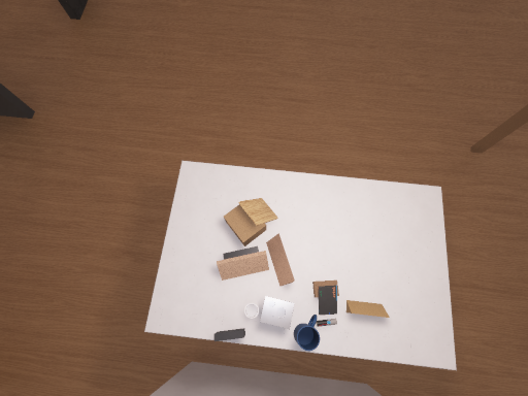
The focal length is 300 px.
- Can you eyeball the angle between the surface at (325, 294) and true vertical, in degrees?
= 60
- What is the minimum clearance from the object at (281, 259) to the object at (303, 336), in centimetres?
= 11.6
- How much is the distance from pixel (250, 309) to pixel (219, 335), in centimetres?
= 13.3
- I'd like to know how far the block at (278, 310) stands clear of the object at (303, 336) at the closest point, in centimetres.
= 2.2
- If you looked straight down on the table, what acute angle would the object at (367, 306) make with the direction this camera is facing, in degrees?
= 83
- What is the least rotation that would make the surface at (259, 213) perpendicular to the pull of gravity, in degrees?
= 54
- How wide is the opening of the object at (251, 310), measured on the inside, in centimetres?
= 3.9
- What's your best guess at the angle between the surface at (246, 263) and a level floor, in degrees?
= 54
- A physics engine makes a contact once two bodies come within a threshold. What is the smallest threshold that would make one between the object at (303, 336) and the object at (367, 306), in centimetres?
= 10.7
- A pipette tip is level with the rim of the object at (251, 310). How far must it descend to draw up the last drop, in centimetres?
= 1.8
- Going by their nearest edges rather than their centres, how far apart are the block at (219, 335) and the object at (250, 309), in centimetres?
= 3.5
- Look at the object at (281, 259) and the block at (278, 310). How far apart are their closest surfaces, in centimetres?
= 4.2
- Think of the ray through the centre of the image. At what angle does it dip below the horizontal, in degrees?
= 71
